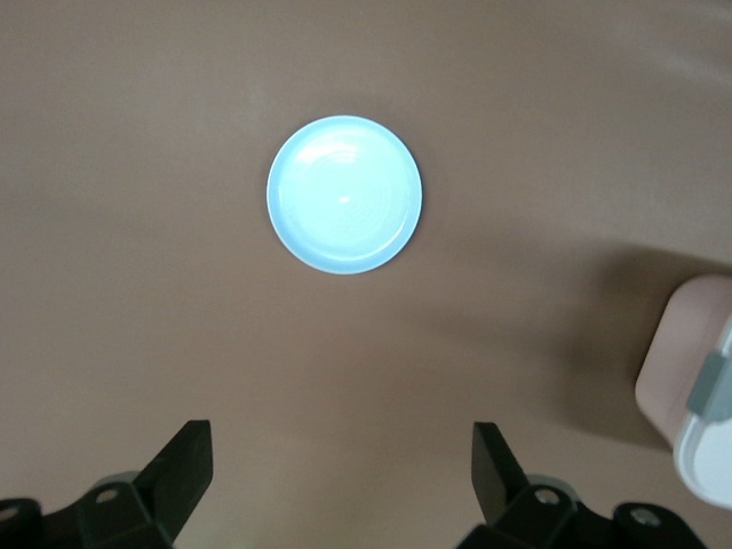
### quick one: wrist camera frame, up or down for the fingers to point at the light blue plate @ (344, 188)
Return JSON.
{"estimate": "up"}

